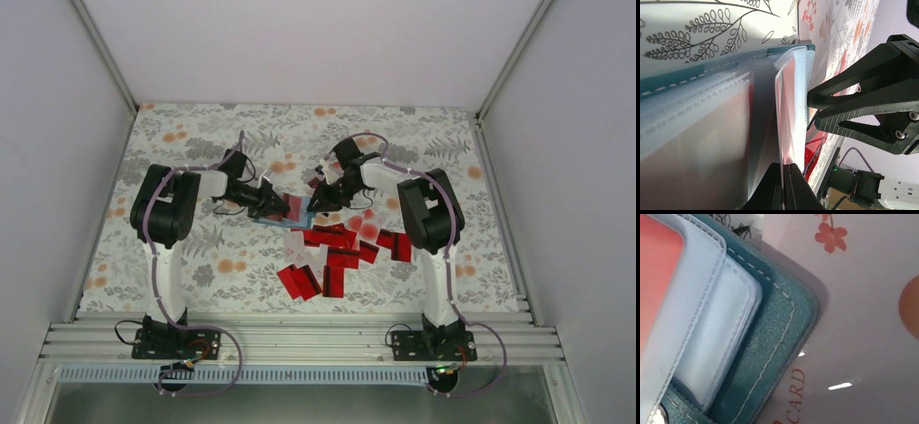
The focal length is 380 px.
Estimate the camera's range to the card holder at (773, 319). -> 8 centimeters
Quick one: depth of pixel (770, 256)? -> 9 centimeters
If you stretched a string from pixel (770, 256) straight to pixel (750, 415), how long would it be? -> 4 centimeters
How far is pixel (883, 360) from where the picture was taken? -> 8 centimeters
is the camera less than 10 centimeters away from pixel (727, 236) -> Yes
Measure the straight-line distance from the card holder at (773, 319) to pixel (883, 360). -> 2 centimeters
